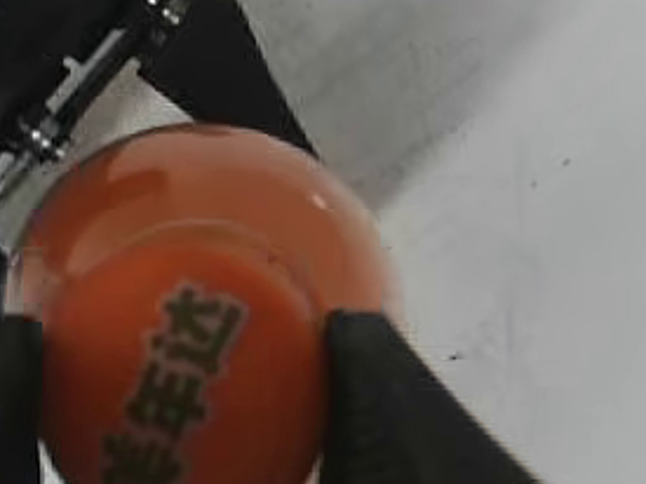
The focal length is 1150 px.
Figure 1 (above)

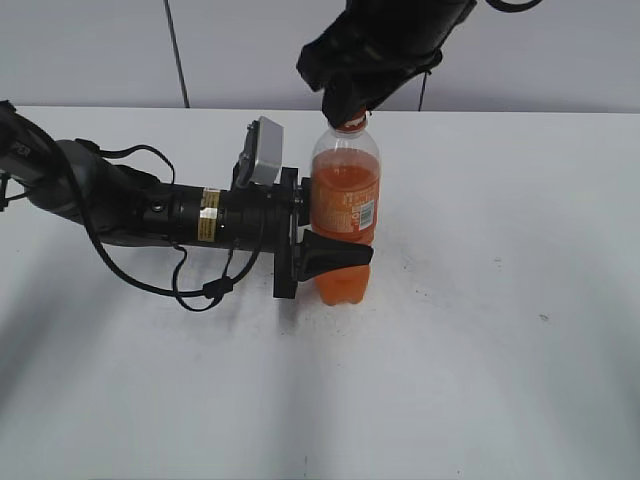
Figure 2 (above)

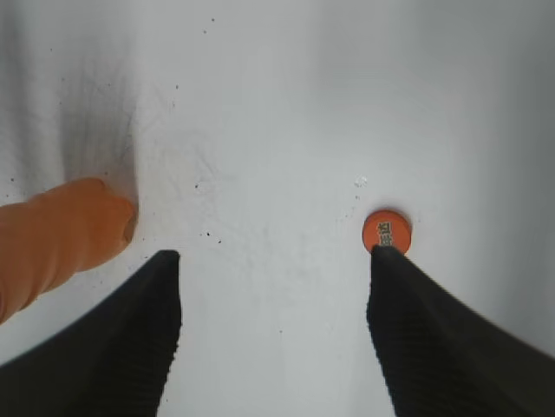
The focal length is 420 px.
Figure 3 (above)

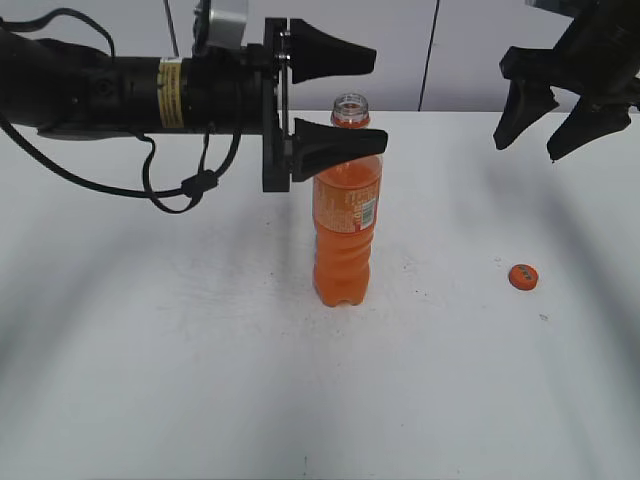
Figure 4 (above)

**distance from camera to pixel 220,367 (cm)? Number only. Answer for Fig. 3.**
33.0

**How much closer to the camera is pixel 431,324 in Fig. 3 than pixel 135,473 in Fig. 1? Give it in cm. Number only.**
2.7

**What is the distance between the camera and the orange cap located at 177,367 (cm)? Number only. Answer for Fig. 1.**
10.6

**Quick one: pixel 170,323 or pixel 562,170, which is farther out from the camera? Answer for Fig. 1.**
pixel 562,170

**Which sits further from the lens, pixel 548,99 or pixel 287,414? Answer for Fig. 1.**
pixel 548,99

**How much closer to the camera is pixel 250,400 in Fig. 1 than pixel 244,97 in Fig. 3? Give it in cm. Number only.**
16.2

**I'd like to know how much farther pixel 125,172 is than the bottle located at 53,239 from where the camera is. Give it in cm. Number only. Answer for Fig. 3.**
6.6

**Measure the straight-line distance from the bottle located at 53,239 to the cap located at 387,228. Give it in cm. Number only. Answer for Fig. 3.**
19.2

